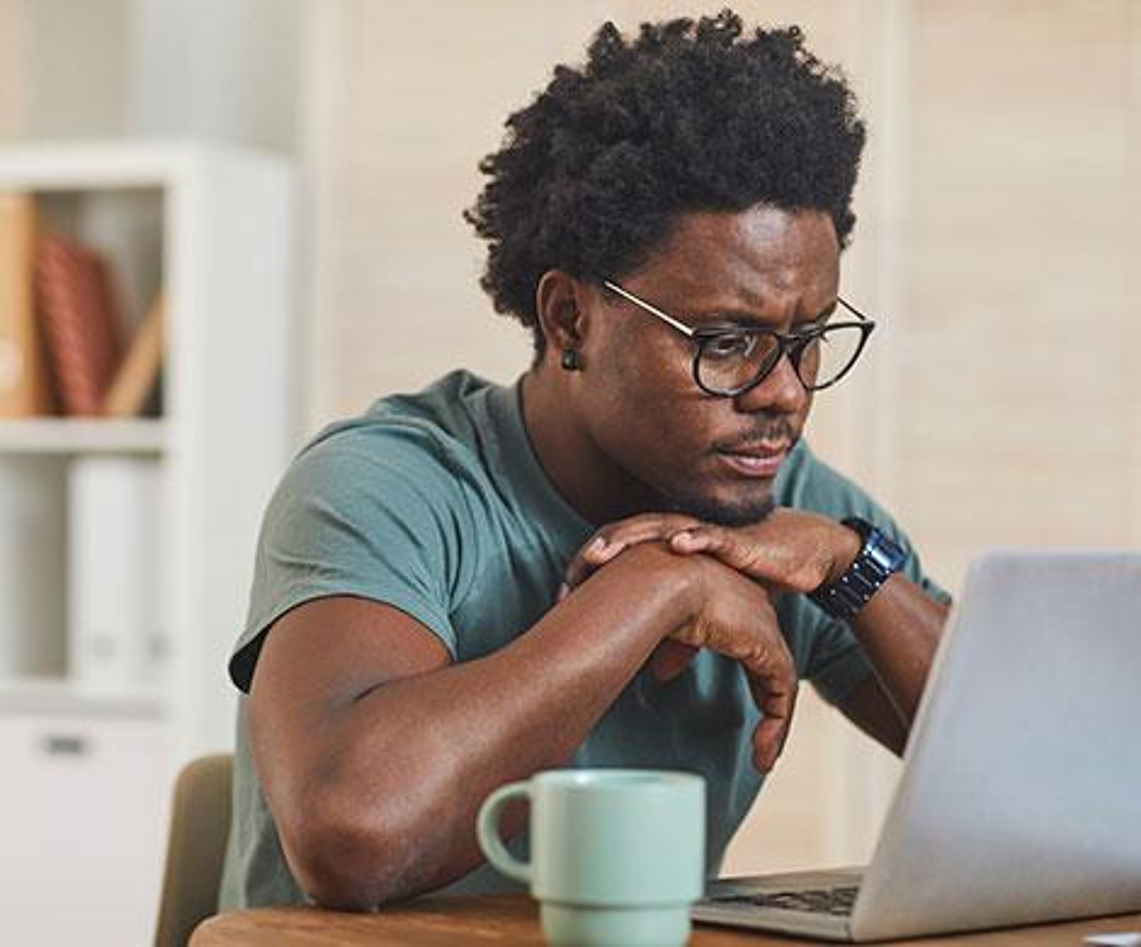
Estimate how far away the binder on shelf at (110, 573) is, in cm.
655.6
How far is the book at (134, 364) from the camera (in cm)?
665.5
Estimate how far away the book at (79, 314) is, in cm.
669.4
